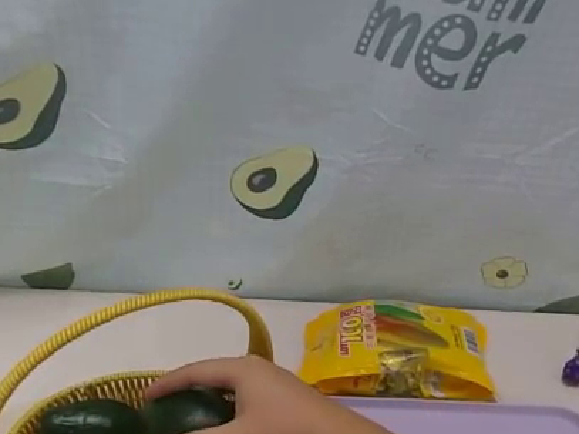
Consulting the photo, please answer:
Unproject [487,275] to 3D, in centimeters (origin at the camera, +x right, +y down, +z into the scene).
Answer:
(23.3, 7.7, 79.0)

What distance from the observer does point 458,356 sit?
0.648 meters

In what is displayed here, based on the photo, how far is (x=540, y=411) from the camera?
25.48 inches

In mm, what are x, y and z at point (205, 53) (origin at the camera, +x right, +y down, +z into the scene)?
(-73, -156, 642)

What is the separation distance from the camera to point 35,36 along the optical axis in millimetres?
601

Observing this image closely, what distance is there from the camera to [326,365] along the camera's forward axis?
26.05 inches

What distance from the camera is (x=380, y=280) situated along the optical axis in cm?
79.6

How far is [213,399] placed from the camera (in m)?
0.478

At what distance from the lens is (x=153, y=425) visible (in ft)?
1.543

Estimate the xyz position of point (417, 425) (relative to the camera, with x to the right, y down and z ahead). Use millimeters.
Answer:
(125, 225, 635)

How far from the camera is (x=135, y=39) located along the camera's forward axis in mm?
629

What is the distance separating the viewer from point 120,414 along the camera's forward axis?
0.573 metres
